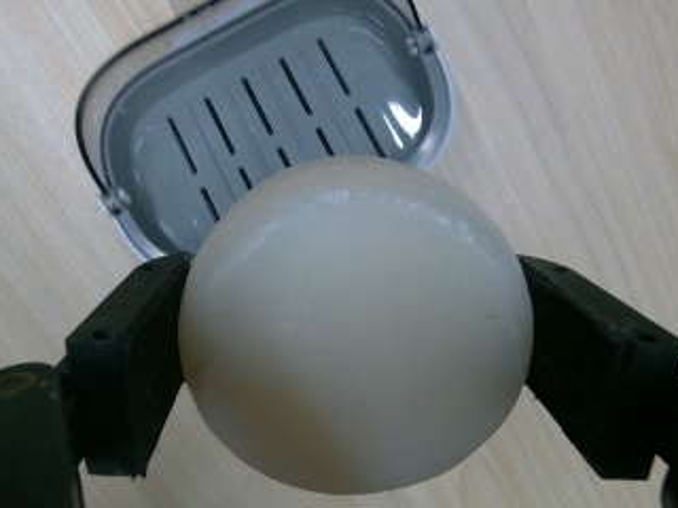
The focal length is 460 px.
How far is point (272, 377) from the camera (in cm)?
8.2
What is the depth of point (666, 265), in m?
0.240
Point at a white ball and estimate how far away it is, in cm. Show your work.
Position in the image: (354, 314)
Opposite edges: (181, 324), (530, 324)
Size in the image = 530 - 181 = 349 px
Physical size ≈ 6.4 cm
Distance from the camera = focal length * physical size / size in the image = 460 * 6.4 / 349 = 8.4 cm
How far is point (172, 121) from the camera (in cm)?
19.5
